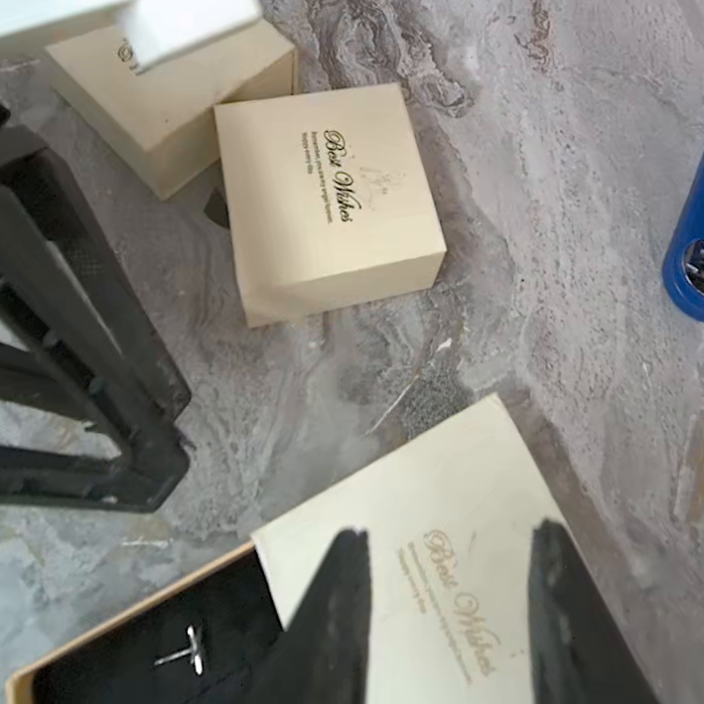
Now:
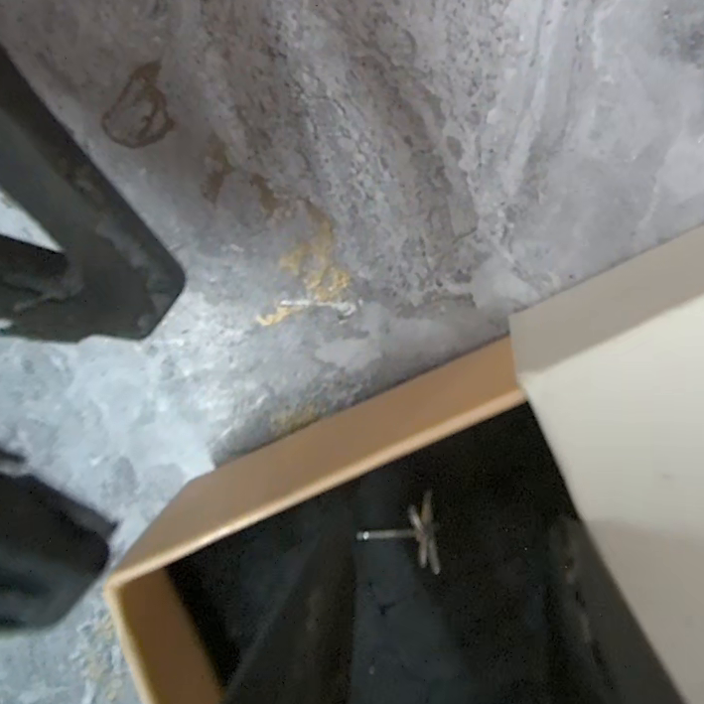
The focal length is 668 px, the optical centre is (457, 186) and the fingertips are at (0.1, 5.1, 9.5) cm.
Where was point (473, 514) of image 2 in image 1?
[225, 643]
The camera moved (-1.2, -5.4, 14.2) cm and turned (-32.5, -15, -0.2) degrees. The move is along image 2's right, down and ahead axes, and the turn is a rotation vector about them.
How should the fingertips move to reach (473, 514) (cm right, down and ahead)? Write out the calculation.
Same point in image 1: (225, 643)
Lens distortion: small
Corrected for the turn = (225, 643) rotated by (32.5, 15, 0.2) degrees = (434, 197)
Disparity in y = 197 − 514 = -317 px
Pixels from centre = 197 − 186 = 11 px
Depth = (focal length × move down − pixels from centre × move ahead) / disparity = (668 × (-5.4) − 11 × 14.2) / (-317) = (-3607.2 − 156.2) / (-317) = -3763.4 / (-317) = 11.9 cm
Right of the camera ≈ 0.3 cm
Down from the camera ≈ 5.5 cm
From the fingertips = (right, down, depth) − fingertips = (0.3, 5.5, 11.9) − (0.1, 5.1, 9.5) = (0.2, 0.4, 2.4) cm
Between the fingers? no
